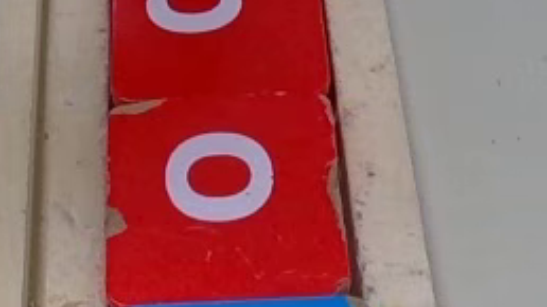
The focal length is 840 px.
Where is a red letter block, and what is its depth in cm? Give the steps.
Position in the image: (223, 185)
Opposite edges: (110, 208), (339, 189)
Size in pixels = √((339 − 110)² + (208 − 189)²) = 230 px
Actual size ≈ 2.9 cm
Depth = focal length × actual size ÷ size in pixels = 840 × 2.9 ÷ 230 = 10.6 cm
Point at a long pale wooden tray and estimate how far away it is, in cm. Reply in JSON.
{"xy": [43, 172], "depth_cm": 11.7}
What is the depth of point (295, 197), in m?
0.11
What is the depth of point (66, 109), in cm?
12.1
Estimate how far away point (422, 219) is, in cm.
11.3
